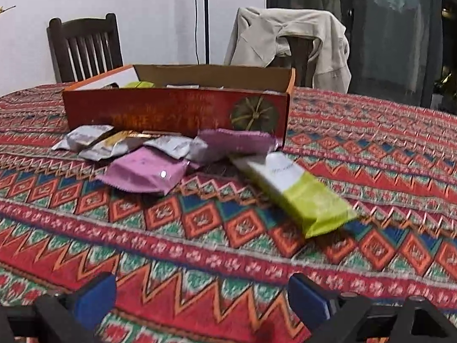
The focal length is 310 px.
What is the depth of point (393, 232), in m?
0.227
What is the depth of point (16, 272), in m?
0.199
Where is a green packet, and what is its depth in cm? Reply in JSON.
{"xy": [318, 210], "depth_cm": 22.4}
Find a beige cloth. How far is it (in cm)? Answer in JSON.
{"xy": [259, 33], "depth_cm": 119.1}
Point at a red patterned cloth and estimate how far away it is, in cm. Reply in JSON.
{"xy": [203, 259], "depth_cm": 21.4}
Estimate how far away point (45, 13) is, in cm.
84.2
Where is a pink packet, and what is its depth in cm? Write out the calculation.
Pixel: (145, 170)
Endpoints: (114, 160), (177, 184)
Size in the image = √((177 − 114)² + (184 − 160)²) = 67 px
Real size ≈ 6.6 cm
Distance from the camera = focal length × real size / size in the image = 310 × 6.6 / 67 = 30.5 cm
